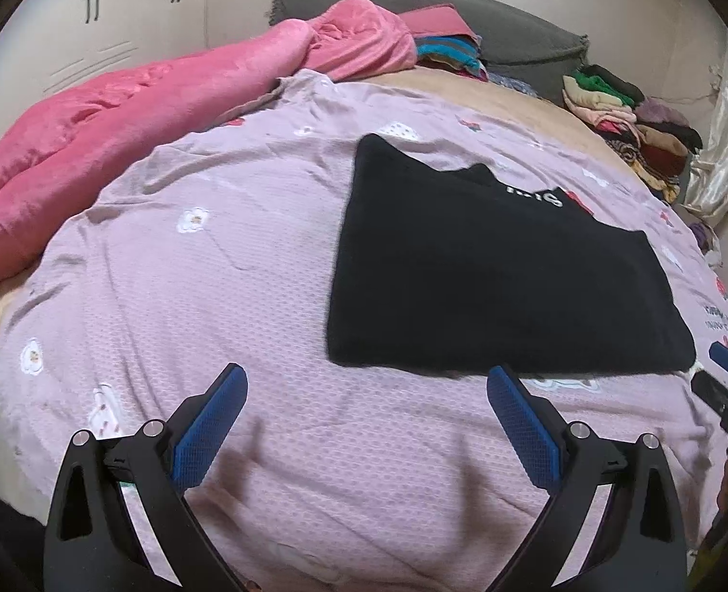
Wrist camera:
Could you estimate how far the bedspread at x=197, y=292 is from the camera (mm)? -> 187 mm
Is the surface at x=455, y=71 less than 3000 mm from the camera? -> yes
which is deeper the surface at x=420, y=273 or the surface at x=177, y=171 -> the surface at x=177, y=171
